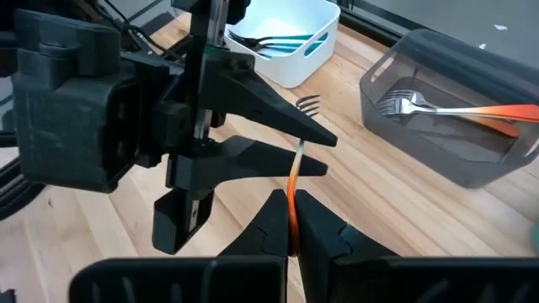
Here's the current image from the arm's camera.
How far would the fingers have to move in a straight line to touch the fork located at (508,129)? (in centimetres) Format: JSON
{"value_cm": 39}
